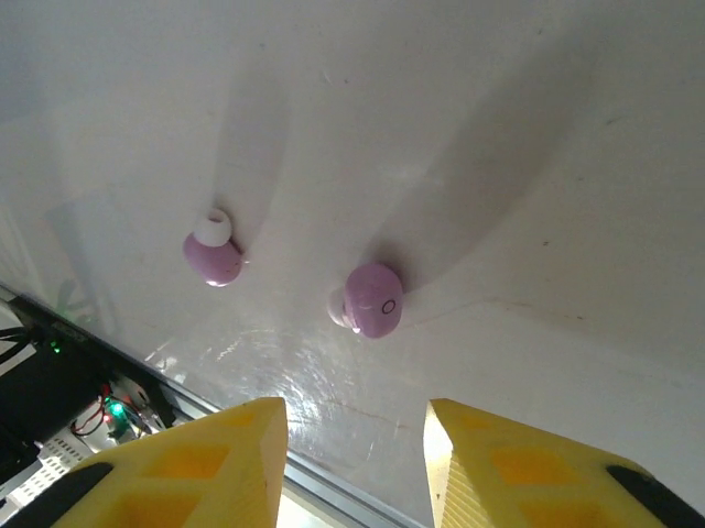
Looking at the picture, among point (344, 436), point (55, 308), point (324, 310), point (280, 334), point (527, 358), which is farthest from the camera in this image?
point (55, 308)

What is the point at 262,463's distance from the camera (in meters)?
0.07

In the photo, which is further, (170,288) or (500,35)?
(170,288)

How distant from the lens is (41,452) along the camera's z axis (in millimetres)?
335

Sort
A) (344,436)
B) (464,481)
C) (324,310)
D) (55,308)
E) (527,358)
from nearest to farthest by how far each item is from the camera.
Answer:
(464,481) → (527,358) → (324,310) → (344,436) → (55,308)

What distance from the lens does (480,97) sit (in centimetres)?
7.9

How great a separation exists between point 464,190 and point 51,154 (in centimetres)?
18.8

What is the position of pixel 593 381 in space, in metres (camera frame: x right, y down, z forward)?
(0.058, 0.028, 0.101)

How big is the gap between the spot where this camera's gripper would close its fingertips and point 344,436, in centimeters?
10.5

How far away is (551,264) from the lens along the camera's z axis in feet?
0.30

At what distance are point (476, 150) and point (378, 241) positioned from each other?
3.7 cm

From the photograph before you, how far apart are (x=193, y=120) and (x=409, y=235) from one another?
7.2 cm

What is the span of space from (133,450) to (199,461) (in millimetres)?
10

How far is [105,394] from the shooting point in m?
0.35

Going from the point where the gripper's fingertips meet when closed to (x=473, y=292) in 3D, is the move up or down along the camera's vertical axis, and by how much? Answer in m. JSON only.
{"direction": "up", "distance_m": 0.027}

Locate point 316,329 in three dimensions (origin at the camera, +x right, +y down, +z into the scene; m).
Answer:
(-0.011, 0.024, 0.153)

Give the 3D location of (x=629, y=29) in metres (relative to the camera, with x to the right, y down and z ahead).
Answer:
(0.041, -0.034, 0.063)

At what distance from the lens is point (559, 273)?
0.09m

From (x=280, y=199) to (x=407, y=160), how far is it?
4.4cm

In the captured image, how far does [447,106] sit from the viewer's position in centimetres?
8.4

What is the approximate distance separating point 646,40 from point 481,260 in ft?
0.17

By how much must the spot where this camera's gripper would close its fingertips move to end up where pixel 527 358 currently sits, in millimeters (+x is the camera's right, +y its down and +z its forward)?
(43, -10, 15)

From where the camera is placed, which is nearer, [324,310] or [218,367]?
[324,310]

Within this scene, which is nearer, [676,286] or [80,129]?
[676,286]

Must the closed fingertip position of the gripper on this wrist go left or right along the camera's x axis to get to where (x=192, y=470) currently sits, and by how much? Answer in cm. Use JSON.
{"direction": "left", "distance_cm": 2.8}

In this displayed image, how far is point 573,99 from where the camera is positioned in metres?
0.07

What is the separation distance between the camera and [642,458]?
106 mm
